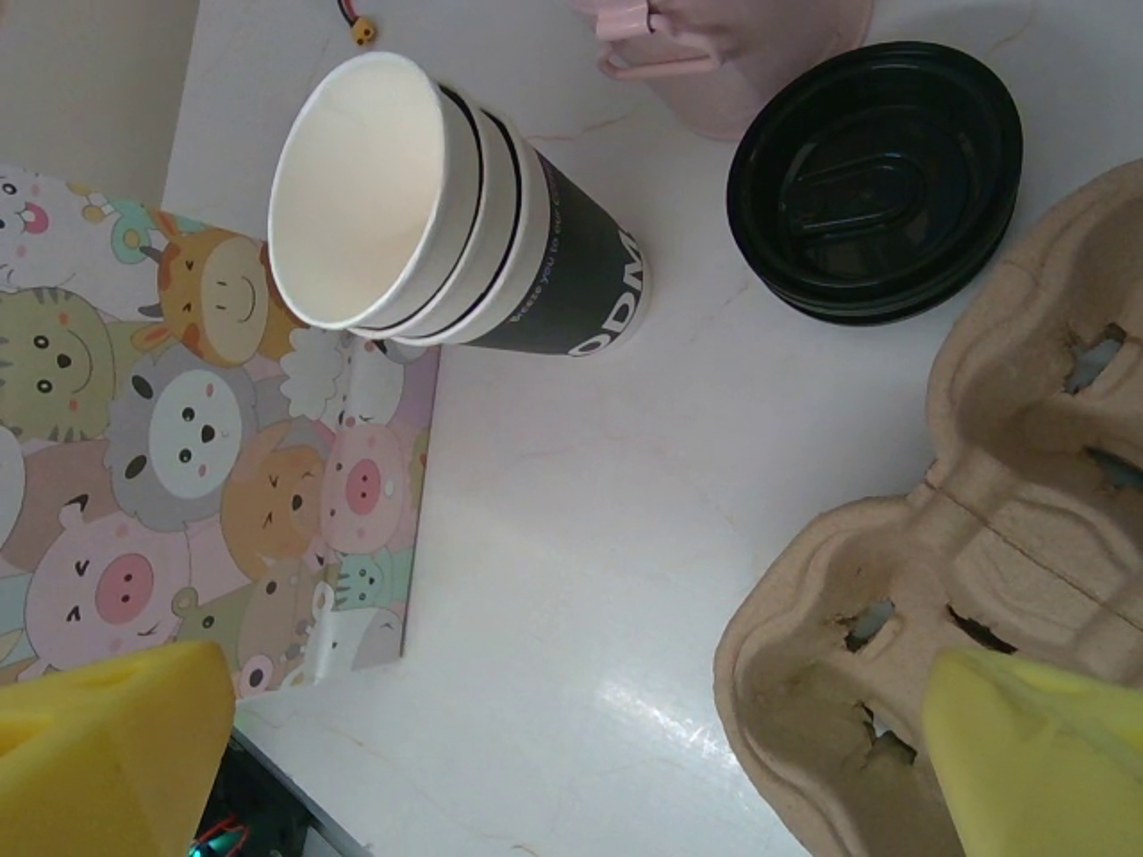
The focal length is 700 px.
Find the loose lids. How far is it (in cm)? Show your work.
Pixel: (876, 179)
Edge pixels: (821, 65), (939, 302)
Apparent size = √((939 − 821)² + (302 − 65)²) = 265 px
Real size ≈ 9.2 cm
Distance = focal length × real size ÷ apparent size = 700 × 9.2 ÷ 265 = 24.3 cm
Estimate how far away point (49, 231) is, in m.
0.234
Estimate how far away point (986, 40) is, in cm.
24.7
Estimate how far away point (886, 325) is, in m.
0.260
